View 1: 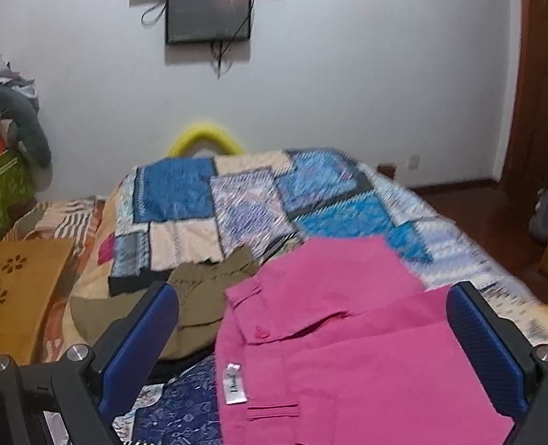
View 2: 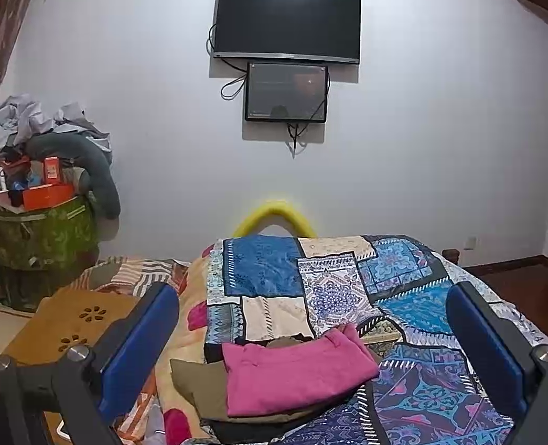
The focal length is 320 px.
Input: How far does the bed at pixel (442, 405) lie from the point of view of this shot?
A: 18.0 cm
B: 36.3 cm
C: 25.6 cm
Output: B
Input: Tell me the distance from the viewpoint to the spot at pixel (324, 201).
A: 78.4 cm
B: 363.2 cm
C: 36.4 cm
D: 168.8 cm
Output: D
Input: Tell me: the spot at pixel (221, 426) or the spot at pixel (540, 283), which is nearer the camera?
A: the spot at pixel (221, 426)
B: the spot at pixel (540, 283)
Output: A
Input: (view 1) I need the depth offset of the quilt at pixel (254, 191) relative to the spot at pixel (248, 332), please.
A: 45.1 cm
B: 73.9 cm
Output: A
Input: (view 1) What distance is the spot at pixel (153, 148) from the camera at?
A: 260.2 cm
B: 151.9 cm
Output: B
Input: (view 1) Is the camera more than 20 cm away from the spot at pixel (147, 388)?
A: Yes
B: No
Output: A
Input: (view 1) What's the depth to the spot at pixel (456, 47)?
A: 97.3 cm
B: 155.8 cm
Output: B
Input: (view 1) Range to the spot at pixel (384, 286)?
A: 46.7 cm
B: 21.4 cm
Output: A
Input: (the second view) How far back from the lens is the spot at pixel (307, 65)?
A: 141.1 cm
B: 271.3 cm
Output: A
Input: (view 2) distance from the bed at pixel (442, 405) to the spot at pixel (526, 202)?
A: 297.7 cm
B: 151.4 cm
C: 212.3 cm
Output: C
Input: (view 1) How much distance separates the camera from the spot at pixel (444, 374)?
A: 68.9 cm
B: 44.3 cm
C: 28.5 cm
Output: C
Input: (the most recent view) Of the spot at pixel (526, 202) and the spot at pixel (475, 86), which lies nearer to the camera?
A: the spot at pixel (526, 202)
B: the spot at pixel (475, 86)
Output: B
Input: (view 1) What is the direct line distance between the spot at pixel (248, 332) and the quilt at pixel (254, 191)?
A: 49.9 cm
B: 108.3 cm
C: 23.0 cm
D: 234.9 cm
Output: A
